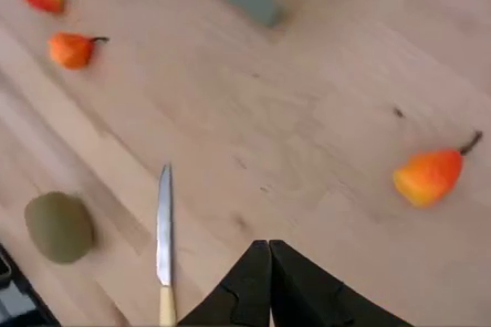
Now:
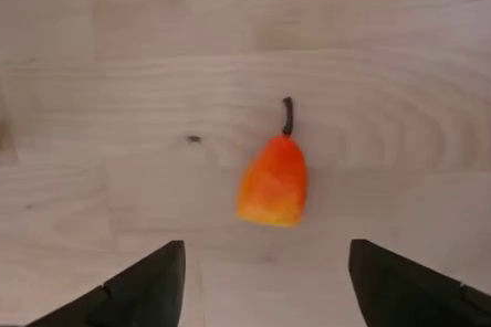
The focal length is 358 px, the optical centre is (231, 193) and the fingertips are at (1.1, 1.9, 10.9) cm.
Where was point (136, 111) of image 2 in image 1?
[376, 70]
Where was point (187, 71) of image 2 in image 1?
[434, 71]
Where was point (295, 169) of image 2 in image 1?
[453, 174]
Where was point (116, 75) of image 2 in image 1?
[386, 42]
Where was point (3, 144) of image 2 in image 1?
[278, 27]
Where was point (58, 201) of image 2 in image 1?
[278, 85]
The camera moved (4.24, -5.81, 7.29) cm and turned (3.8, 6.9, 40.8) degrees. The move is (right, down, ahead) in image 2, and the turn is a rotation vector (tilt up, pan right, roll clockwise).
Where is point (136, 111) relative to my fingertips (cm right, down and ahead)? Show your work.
Same point in image 1: (376, 70)
Lens distortion: small
Corrected for the turn = (376, 70) rotated by (-3.8, -6.9, -40.8) degrees = (228, 50)
Parallax in x = 228 - 136 = 92 px
Pixels from centre = 228 - 231 = -3 px
Depth = (focal length · move right - pixels from centre · move ahead) / parallax = (358 · 4.24 - (-3) · 7.29) / 92 = (1517.92 - (-21.87)) / 92 = 1539.79 / 92 = 16.7 cm
Right of the camera = (x - centre x) · depth / focal length = (136 - 231) · 16.7 / 358 = -4.4 cm
Down from the camera = (y - centre y) · depth / focal length = (111 - 193) · 16.7 / 358 = -3.8 cm
Offset = (right, down, depth) - fingertips = (-4.4, -3.8, 16.7) - (1.1, 1.9, 10.9) = (-5.5, -5.7, 5.8) cm
Would the fingertips close on that exact spot? no
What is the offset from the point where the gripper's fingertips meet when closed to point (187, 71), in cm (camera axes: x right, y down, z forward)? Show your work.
Same point in image 1: (434, 71)
Lens distortion: small
Corrected for the turn = (434, 71) rotated by (-3.8, -6.9, -40.8) degrees = (269, 19)
Parallax in x = 269 - 187 = 82 px
Pixels from centre = 269 - 231 = 38 px
Depth = (focal length · move right - pixels from centre · move ahead) / parallax = (358 · 4.24 - 38 · 7.29) / 82 = (1517.92 - 277.02) / 82 = 1240.9 / 82 = 15.1 cm
Right of the camera = (x - centre x) · depth / focal length = (187 - 231) · 15.1 / 358 = -1.9 cm
Down from the camera = (y - centre y) · depth / focal length = (71 - 193) · 15.1 / 358 = -5.1 cm
Offset = (right, down, depth) - fingertips = (-1.9, -5.1, 15.1) - (1.1, 1.9, 10.9) = (-3.0, -7.0, 4.2) cm
Would the fingertips close on that exact spot? no
